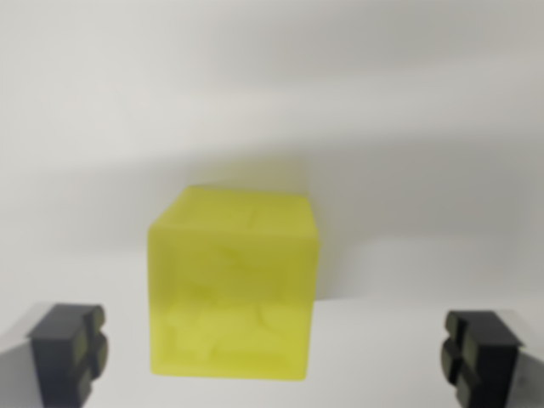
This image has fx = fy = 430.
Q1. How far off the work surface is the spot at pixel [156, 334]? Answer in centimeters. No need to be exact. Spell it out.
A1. Five centimetres.

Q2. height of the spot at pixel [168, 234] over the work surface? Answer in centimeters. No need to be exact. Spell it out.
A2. Five centimetres.

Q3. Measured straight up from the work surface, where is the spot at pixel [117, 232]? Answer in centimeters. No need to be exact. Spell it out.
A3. Zero centimetres.

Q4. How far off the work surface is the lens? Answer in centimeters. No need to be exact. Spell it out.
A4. Eighteen centimetres.

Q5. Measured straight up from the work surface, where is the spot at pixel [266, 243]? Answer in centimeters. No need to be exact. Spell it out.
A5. Five centimetres.

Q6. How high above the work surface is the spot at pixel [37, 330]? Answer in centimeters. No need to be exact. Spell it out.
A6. Ten centimetres.

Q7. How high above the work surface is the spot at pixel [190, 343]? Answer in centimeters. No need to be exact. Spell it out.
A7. Five centimetres.

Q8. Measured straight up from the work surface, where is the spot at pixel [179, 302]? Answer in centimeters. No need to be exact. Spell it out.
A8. Five centimetres.

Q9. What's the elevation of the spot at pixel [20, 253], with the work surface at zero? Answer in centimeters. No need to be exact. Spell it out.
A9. Zero centimetres.

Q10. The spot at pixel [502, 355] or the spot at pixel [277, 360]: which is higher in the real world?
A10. The spot at pixel [502, 355].

